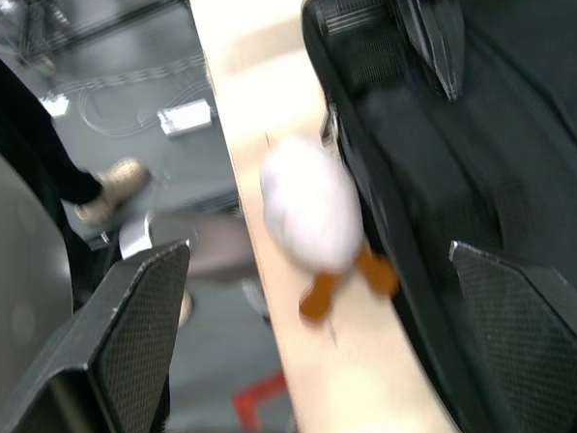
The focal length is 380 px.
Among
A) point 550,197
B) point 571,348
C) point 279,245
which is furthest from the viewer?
point 279,245

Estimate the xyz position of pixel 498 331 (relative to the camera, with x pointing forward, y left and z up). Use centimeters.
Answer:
(8.2, -4.6, -2.5)

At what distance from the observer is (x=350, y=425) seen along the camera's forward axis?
7.21 inches

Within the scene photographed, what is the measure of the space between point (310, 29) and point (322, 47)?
0.086 feet

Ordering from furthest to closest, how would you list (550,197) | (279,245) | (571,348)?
(279,245)
(550,197)
(571,348)

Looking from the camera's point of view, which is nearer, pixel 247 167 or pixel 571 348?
pixel 571 348

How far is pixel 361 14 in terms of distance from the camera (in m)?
0.263

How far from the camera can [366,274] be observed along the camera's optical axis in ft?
0.697

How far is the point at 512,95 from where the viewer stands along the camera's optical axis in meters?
0.204

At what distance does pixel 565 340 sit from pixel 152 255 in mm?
80

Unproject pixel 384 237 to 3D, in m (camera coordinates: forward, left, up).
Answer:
(0.199, -0.050, -0.011)

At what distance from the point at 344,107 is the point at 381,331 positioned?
13.3cm

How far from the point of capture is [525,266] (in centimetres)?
7.8

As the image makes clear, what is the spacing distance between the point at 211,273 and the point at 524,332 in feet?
1.481

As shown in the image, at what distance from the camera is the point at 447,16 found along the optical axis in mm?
230

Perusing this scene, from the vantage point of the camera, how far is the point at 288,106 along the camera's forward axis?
30.0 centimetres

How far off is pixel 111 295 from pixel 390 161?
17.2 centimetres

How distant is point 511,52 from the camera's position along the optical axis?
0.220 meters

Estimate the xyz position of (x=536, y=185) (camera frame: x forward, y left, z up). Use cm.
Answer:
(17.6, -11.6, 1.5)

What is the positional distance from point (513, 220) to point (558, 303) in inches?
4.65

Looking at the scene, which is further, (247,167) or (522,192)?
(247,167)

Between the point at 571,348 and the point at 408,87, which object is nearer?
the point at 571,348

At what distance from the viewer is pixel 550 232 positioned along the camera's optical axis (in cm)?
16.5
